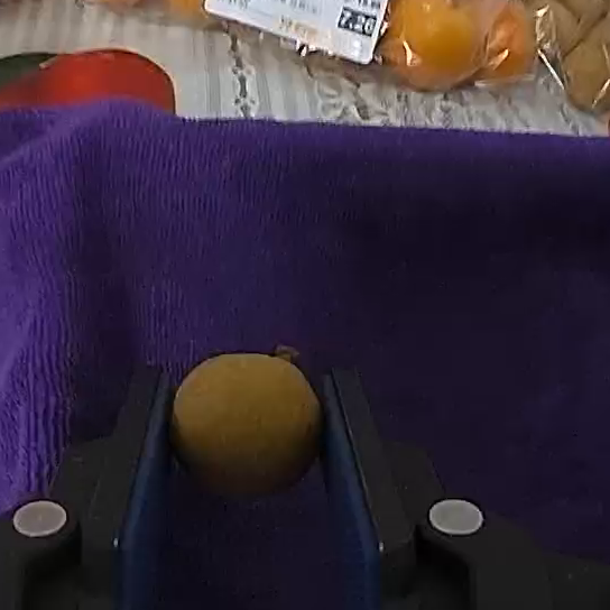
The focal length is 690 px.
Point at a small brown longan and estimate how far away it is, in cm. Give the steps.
Location: (247, 423)
Edge pixels: (171, 425), (323, 421)
Apparent size = sqrt((323 - 171)^2 + (425 - 421)^2) = 152 px
Physical size: about 2.4 cm
Depth = focal length * physical size / apparent size = 690 * 2.4 / 152 = 10.9 cm
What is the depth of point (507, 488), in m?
0.146
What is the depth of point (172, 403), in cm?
11.1
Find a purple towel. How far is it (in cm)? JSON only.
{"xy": [480, 288], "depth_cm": 17.5}
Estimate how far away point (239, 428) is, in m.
0.102
